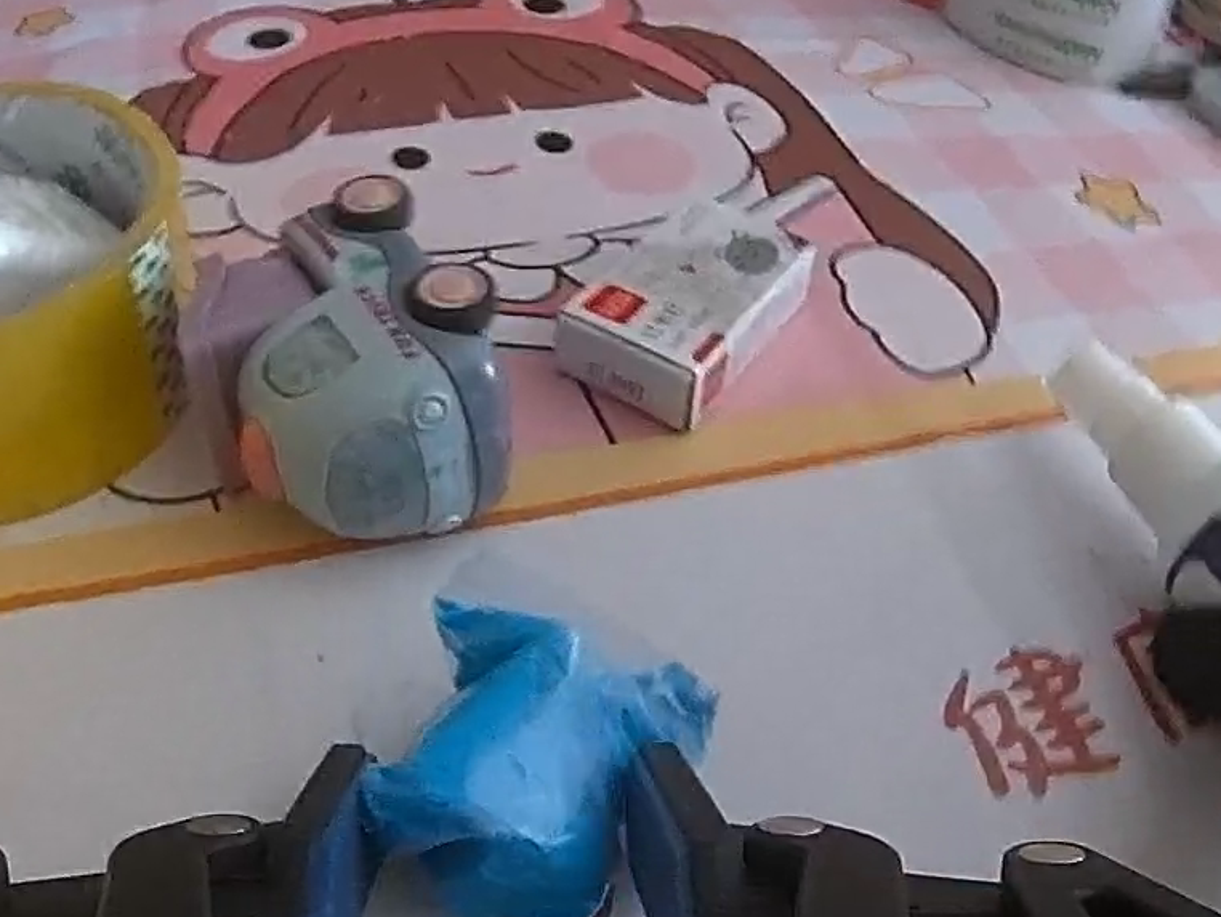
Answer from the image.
Query: Would pulling the grey toy car to the right bring it closer to the centre of the photo?
Result: yes
Query: In the camera's view, should the gripper head right or left to get from the bottle located at [1164, 444] to the crumpled blue wad?
Result: left
Query: Which direction, right or left, is a sideways-moving arm going if it passes over the bottle located at [1164, 444] before the crumpled blue wad?
Result: left
Query: Turning the image 90 degrees clockwise, in which half would the grey toy car land, bottom or top?
Result: top
